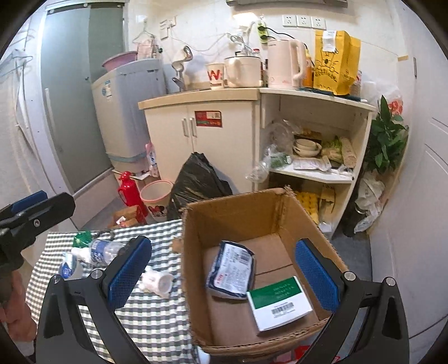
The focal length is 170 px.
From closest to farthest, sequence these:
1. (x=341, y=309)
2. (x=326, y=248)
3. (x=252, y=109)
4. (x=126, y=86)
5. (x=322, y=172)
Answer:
(x=341, y=309) → (x=326, y=248) → (x=252, y=109) → (x=322, y=172) → (x=126, y=86)

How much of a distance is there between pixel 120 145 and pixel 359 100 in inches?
54.08

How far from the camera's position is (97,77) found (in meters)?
0.916

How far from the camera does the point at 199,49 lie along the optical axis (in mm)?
911

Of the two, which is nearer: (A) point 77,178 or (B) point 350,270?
(B) point 350,270

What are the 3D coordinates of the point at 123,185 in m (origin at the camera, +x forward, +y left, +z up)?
(1.043, 0.688, 0.018)

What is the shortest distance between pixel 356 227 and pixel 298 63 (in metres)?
0.950

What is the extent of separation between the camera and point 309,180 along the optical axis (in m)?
1.054

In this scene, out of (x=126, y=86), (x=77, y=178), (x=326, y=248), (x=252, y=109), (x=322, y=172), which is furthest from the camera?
(x=77, y=178)

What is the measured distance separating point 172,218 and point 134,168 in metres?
0.502

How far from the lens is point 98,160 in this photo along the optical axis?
118.5 cm

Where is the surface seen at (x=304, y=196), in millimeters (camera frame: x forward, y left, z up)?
(991, -502, -53)

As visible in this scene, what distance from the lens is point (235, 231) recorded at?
40.0 centimetres

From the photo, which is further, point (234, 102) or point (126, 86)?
point (126, 86)

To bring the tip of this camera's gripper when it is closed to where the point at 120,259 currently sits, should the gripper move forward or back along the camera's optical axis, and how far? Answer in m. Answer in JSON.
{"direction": "back", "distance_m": 0.053}

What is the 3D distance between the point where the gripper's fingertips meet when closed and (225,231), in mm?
272

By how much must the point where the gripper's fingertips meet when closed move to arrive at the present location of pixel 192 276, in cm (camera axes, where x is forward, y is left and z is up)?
(12.0, 5.2, -10.5)

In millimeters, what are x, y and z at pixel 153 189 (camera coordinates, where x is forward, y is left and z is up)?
(1139, 491, -13)

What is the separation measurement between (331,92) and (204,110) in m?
0.552

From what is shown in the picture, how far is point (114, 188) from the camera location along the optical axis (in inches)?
54.61

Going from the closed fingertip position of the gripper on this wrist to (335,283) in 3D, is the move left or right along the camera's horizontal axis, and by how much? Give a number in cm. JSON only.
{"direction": "right", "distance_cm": 5.1}

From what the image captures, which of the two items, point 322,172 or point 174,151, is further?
point 174,151

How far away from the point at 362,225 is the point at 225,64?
114.7cm

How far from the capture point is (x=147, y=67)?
88.4 centimetres

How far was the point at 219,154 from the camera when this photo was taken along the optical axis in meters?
0.839

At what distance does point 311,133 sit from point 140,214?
110.9cm

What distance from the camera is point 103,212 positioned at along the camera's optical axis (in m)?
1.265
